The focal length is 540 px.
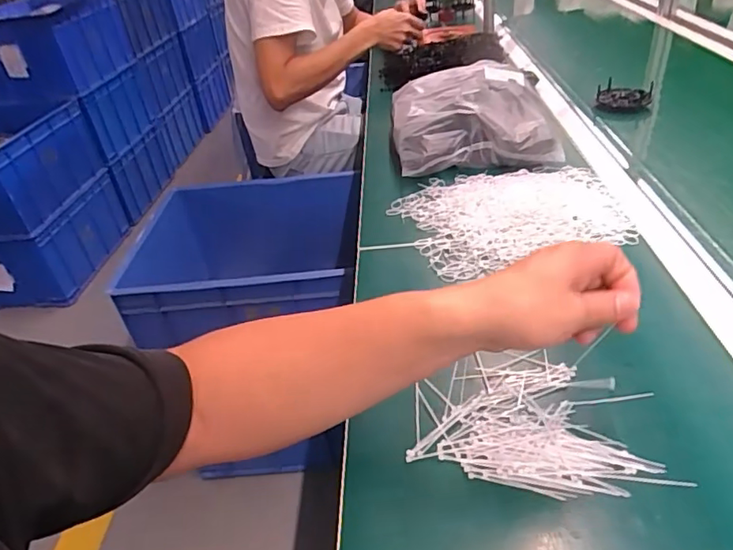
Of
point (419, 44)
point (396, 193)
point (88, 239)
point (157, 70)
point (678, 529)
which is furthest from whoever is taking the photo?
point (157, 70)

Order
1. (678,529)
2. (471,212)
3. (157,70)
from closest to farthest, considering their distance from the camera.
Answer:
(678,529)
(471,212)
(157,70)

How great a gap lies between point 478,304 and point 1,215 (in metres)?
1.76

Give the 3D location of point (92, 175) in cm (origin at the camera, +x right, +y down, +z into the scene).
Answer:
(-97.9, -35.5, 197.3)

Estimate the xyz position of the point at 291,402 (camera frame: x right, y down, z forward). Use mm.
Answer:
(-52, 89, 379)

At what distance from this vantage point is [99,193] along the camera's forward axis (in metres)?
2.05

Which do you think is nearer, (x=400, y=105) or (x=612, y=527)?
(x=612, y=527)

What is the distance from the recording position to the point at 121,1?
2.17 metres

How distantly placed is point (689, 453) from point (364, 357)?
0.26m

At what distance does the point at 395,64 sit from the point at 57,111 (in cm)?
121.7

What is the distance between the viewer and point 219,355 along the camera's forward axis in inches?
15.40

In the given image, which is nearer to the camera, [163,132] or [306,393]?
[306,393]

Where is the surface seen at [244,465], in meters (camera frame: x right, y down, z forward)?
(-0.280, 0.438, 1.252)

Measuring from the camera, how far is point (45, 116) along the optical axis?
1786 millimetres

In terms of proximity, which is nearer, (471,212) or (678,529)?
(678,529)

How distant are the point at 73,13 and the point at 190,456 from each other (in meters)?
1.95

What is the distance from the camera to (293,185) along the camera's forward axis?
1.27 meters

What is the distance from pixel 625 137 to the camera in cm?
94.1

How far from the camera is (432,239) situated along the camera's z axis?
2.223ft

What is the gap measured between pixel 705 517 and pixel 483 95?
0.68 meters

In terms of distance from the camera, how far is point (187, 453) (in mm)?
381

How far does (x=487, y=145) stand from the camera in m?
0.81

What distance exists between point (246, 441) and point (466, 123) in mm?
581
